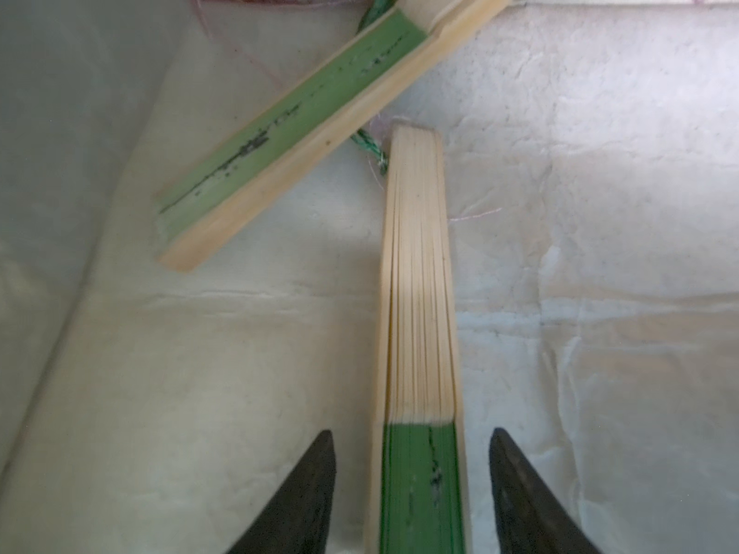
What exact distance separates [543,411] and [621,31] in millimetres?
165

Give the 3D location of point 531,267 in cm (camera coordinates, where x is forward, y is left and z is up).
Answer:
(12.0, -6.7, 0.4)

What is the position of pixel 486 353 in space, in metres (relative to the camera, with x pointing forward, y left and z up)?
(0.117, -0.046, -0.028)

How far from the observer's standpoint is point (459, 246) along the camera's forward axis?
124 millimetres

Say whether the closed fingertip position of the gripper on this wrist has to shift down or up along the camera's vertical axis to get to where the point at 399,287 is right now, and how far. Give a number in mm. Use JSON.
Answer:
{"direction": "up", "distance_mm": 46}

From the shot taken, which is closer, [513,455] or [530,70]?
[513,455]

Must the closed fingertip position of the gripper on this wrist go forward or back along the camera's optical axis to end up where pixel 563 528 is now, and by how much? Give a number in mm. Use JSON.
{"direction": "back", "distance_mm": 38}

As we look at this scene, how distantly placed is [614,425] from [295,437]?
119 millimetres

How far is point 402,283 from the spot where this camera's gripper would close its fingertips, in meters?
0.05

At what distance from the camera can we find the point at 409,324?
0.320ft

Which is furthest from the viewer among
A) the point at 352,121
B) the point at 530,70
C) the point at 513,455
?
the point at 530,70

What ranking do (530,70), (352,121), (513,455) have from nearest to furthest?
1. (513,455)
2. (352,121)
3. (530,70)

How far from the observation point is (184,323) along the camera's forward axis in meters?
0.13

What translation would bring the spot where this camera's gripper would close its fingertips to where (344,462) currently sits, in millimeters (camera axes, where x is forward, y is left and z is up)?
(17, 19, -12)

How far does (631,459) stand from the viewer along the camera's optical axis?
4.20 inches

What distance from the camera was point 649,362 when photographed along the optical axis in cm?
11.2

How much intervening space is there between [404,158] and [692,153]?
0.421ft

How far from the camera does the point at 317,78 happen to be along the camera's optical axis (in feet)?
0.37

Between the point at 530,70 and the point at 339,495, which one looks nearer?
the point at 339,495

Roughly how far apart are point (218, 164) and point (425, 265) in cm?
7.9

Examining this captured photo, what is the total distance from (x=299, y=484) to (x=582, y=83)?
0.585ft

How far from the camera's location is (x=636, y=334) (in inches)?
4.47

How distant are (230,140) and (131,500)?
123mm

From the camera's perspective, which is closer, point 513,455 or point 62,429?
point 513,455

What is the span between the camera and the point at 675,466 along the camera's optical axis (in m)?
0.10

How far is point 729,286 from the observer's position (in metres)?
0.11

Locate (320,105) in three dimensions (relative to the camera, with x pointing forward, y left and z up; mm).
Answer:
(109, 16, 56)
